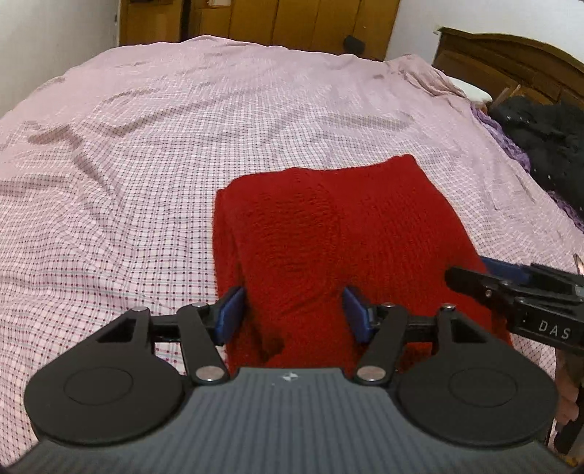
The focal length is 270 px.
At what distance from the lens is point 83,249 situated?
204 mm

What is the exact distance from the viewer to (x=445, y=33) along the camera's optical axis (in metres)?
1.401

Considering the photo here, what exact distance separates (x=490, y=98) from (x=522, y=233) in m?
1.080

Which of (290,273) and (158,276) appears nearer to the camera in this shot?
(290,273)

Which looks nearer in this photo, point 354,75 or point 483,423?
point 483,423

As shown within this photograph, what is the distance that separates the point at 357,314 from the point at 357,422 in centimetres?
7.2

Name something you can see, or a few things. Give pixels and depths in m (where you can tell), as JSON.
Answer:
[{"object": "pink checked bedsheet", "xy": [146, 164], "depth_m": 0.314}, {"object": "red knitted garment", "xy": [339, 233], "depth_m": 0.172}, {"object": "wooden headboard", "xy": [511, 58]}]

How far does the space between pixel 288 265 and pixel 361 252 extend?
49 millimetres

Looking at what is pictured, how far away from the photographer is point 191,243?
236 mm

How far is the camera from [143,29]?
2.112 meters

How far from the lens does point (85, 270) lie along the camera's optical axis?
184 mm

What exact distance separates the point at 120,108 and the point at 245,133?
275 mm

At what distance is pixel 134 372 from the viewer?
54 mm

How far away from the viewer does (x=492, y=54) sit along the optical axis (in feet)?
3.456

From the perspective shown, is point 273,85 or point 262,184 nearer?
point 262,184

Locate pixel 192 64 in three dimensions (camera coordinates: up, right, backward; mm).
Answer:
(524, -317, -707)

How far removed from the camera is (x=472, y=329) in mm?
76

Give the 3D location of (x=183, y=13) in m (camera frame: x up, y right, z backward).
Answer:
(2.357, -1.192, -2.094)
